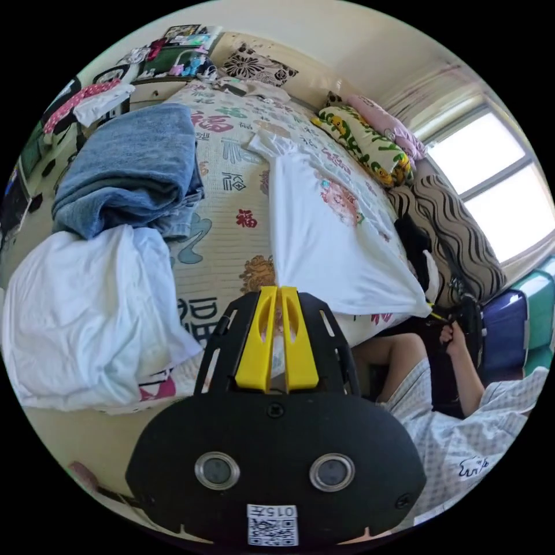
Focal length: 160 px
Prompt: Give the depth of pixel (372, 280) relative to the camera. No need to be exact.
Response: 0.43m

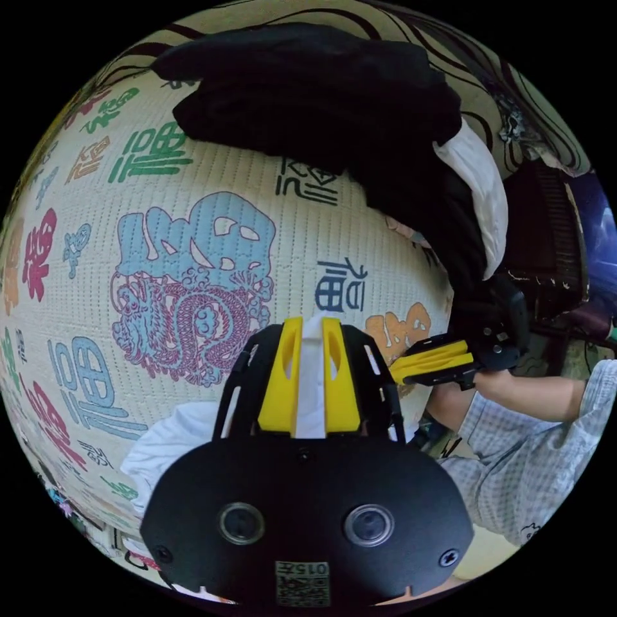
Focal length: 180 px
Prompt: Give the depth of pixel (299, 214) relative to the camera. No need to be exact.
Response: 0.19m

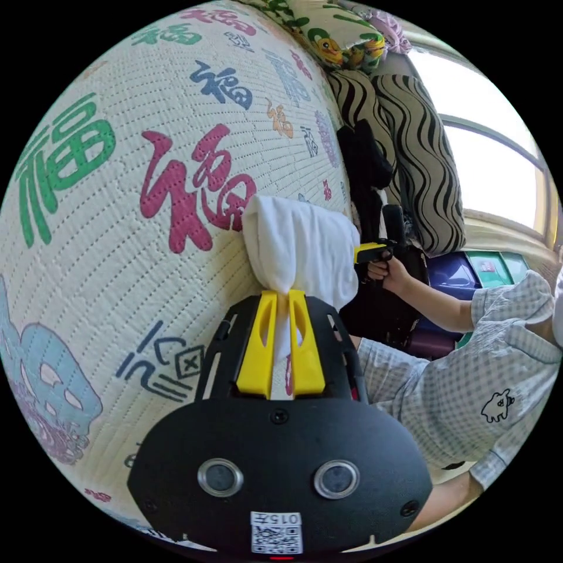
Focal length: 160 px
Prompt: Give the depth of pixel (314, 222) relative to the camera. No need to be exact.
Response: 0.16m

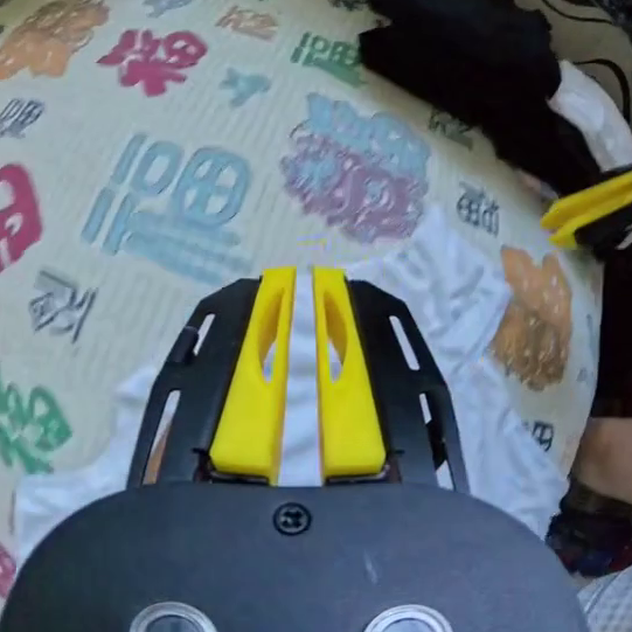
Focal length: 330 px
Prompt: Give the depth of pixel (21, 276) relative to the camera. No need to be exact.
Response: 0.26m

